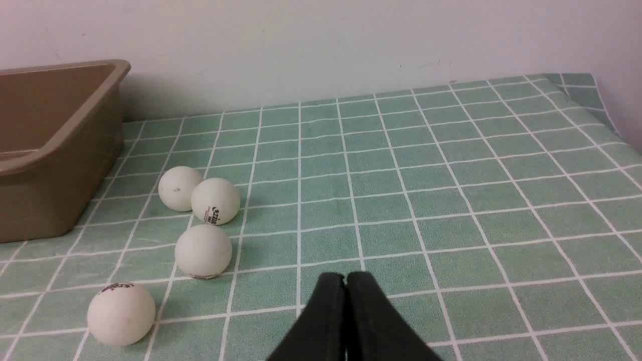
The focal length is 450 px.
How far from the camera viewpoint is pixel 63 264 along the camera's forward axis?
36.8cm

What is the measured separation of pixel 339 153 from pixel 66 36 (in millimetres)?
339

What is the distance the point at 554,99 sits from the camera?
0.532 meters

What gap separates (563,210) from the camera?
0.369 m

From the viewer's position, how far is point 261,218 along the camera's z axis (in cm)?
39.4

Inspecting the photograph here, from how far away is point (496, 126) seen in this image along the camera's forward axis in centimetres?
49.3

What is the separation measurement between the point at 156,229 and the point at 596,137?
42.9cm

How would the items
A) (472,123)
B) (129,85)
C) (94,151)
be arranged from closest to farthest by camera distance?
1. (94,151)
2. (472,123)
3. (129,85)

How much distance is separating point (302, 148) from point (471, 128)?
0.606 feet

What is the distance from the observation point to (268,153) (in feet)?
1.590

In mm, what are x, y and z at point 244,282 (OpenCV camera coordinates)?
(-64, 69, 334)

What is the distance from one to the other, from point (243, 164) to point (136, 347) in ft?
0.721

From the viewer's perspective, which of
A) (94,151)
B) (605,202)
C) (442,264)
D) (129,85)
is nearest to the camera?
(442,264)

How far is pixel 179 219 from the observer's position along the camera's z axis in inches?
15.89

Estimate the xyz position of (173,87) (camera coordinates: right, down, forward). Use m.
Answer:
(-0.193, -0.124, 0.562)

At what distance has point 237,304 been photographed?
0.318m

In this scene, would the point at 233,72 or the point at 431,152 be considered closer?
the point at 431,152

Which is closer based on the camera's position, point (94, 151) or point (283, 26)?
point (94, 151)

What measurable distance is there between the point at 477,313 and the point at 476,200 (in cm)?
12.2

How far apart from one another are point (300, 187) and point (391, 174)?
3.45 inches

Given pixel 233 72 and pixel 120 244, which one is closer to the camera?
pixel 120 244

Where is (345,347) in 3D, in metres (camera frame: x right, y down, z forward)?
(0.003, 0.035, 0.099)

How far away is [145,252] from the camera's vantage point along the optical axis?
14.60 inches
